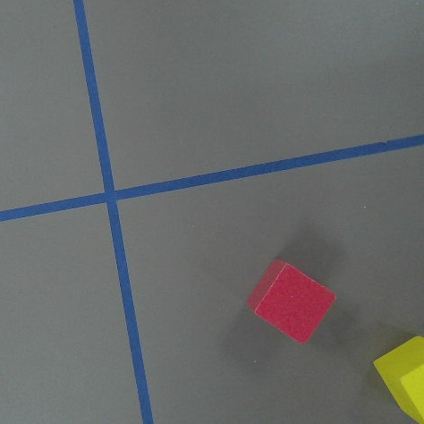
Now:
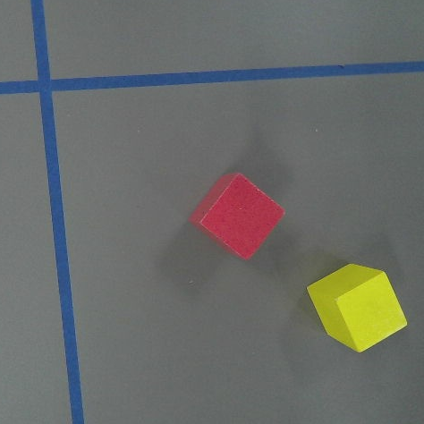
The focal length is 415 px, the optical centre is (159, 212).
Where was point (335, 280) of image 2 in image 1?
[401, 355]
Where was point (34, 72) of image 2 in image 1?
[101, 186]
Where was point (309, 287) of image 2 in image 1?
[375, 362]
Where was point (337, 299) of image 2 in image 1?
[401, 379]
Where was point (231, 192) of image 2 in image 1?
[281, 282]
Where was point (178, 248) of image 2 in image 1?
[239, 330]
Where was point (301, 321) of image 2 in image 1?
[371, 396]
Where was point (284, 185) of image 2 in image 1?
[338, 263]
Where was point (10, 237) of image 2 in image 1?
[90, 328]
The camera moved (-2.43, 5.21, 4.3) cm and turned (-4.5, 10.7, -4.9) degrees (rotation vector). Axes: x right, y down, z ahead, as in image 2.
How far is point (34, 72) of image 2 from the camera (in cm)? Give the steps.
Same point in image 1: (101, 186)
Lens distortion: small
Without the rotation = (101, 186) rotated by (4.5, -10.7, 4.9) degrees = (22, 142)
Shift in y = 142 - 72 = 70 px
Pixels from centre = 142 - 212 = -70 px
Depth = (focal length * move down - pixels from centre * move ahead) / shift = (415 * 5.21 - (-70) * 4.3) / 70 = (2162.15 - (-301)) / 70 = 2463.15 / 70 = 35.2 cm
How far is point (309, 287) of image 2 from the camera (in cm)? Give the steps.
Same point in image 1: (375, 362)
Lens distortion: small
Without the rotation = (375, 362) rotated by (4.5, -10.7, 4.9) degrees = (270, 330)
Shift in y = 330 - 287 = 43 px
Pixels from centre = 330 - 212 = 118 px
Depth = (focal length * move down - pixels from centre * move ahead) / shift = (415 * 5.21 - 118 * 4.3) / 43 = (2162.15 - 507.4) / 43 = 1654.75 / 43 = 38.5 cm
